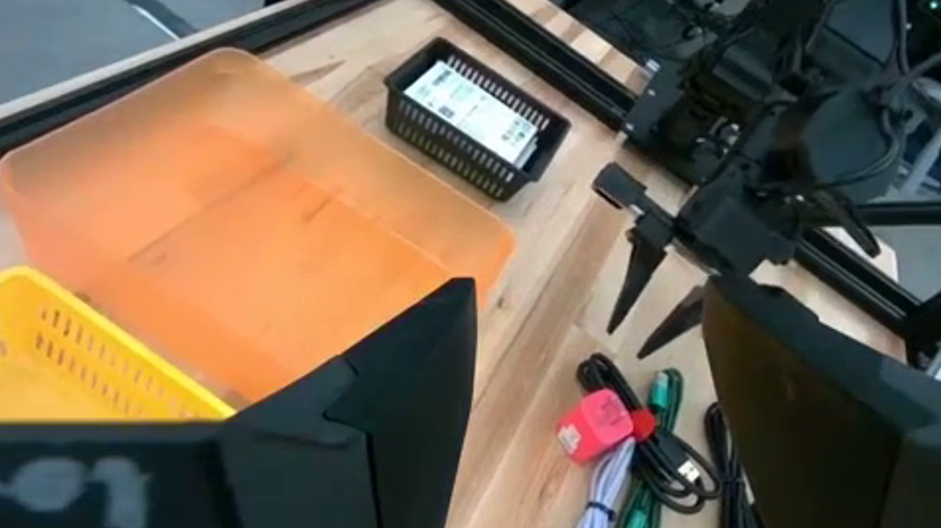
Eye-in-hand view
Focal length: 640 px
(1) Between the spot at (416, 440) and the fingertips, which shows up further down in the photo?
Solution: The spot at (416, 440).
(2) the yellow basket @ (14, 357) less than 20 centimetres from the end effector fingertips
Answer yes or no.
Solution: No.
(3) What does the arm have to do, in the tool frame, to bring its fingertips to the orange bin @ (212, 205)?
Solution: 23.7 centimetres left, 10.1 centimetres down and 31.4 centimetres forward.
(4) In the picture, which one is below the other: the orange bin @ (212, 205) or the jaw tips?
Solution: The jaw tips.
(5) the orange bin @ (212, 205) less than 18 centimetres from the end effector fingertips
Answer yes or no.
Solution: No.
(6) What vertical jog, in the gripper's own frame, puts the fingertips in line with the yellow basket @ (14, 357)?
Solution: 13.0 centimetres down.
